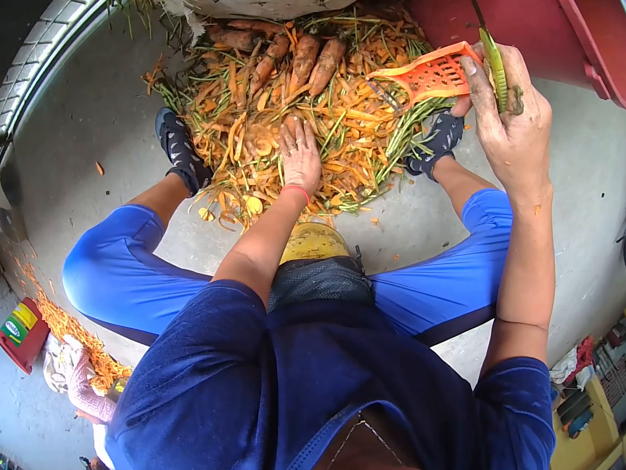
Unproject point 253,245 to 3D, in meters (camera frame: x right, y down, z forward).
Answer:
(-0.082, 0.014, 0.349)

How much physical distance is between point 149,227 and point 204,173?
28.6cm

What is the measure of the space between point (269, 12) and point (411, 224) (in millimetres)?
725

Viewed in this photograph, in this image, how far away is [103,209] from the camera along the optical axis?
71.6 centimetres

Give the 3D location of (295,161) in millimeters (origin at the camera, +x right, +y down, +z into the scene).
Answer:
(-34, -148, 502)

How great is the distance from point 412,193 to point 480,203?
1.237 feet

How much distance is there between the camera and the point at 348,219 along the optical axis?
782mm

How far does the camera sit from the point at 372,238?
82.3cm

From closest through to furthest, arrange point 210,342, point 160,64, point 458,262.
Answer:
point 210,342
point 458,262
point 160,64

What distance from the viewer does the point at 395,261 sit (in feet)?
2.87

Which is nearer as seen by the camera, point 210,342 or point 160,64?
point 210,342

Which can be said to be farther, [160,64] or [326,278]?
[160,64]

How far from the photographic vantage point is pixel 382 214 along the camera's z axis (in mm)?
780

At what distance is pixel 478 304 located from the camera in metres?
0.31

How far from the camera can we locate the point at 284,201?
1.442 ft

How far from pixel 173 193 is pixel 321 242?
38.7cm

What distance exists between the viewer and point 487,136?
0.482 feet

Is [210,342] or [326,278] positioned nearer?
[210,342]

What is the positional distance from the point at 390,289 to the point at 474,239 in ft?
0.54

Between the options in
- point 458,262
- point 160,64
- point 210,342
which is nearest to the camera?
point 210,342

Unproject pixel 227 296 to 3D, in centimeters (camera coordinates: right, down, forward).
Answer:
(-8.3, 6.0, 23.4)

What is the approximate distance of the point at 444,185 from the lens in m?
0.51

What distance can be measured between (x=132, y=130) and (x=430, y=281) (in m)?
0.88
